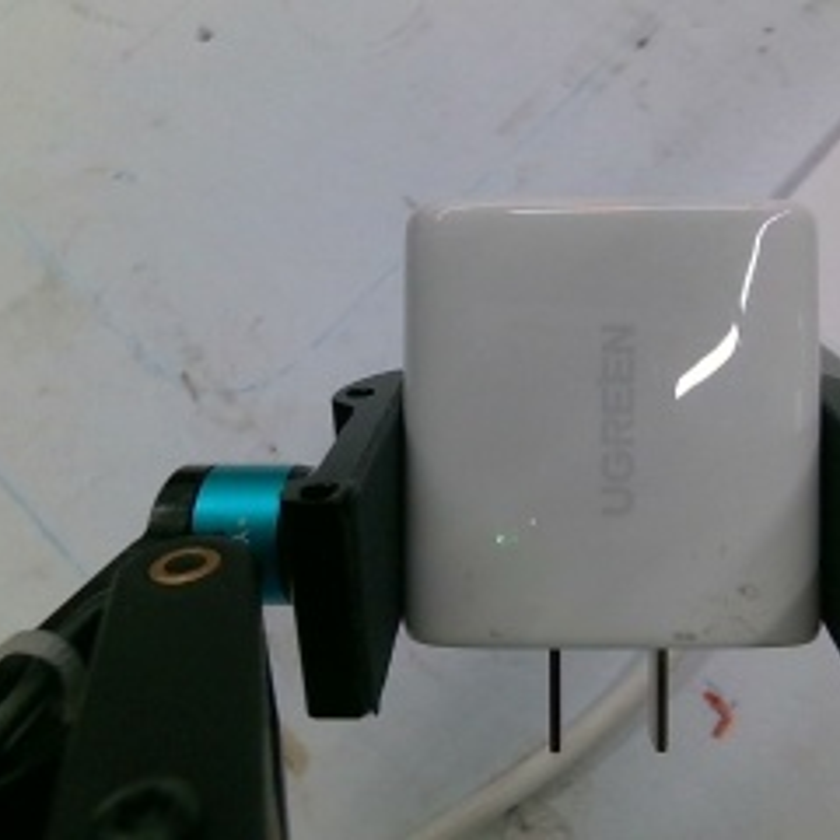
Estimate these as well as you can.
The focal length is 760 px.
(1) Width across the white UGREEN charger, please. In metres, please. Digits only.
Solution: 0.049
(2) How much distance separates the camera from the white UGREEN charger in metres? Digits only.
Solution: 0.090
